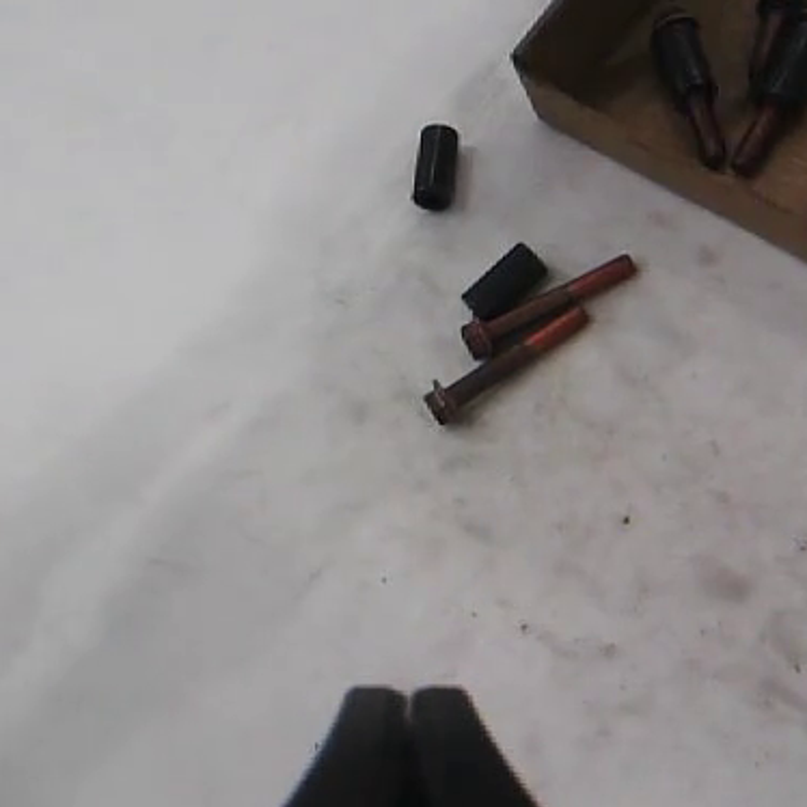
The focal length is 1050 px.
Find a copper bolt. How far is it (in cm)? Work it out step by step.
Location: (484, 335)
Edges: (466, 345), (632, 262)
Span in pixels = √((632 - 466)² + (345 - 262)²) = 186 px
Physical span ≈ 7.3 cm
Distance = focal length · physical span / span in pixels = 1050 · 7.3 / 186 = 41.2 cm
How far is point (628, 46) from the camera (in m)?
0.461
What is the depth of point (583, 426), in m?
0.411
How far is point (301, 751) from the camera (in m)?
0.410
